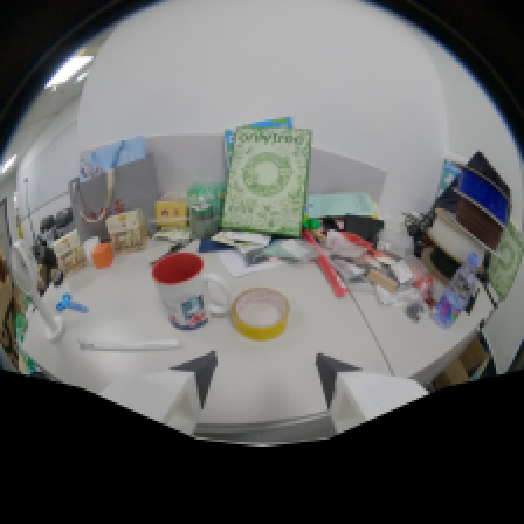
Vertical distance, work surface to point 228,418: 0 cm
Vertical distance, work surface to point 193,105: 40 cm
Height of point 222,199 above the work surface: 10 cm
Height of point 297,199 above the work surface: 12 cm
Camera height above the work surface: 26 cm
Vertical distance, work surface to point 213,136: 28 cm
